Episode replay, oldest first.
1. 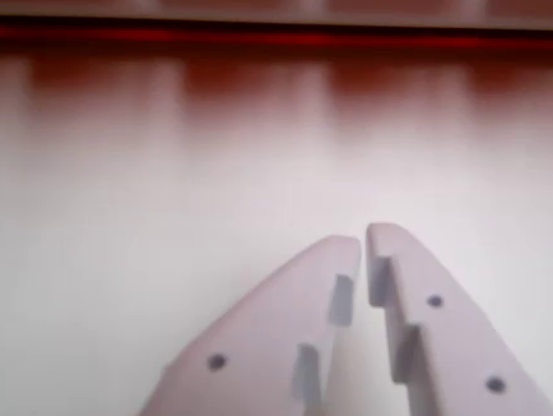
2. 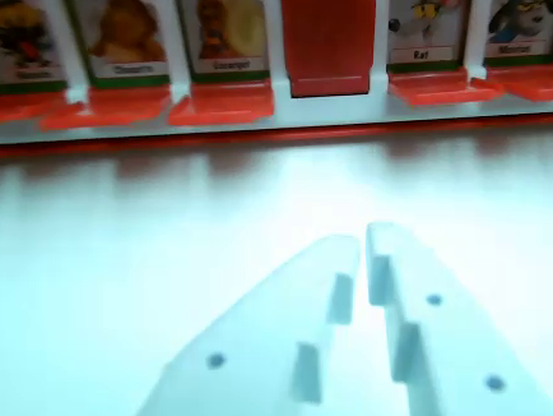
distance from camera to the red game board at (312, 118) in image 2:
6 in
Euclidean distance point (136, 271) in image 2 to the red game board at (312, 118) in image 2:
3 in
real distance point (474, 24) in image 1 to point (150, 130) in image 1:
3 in
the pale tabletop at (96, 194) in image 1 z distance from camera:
4 in
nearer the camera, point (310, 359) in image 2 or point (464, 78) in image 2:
Point (310, 359) in image 2
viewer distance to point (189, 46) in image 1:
4 in
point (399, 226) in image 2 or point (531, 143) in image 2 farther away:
Point (531, 143) in image 2
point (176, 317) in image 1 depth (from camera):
3 in
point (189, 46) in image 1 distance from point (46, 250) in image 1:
2 in
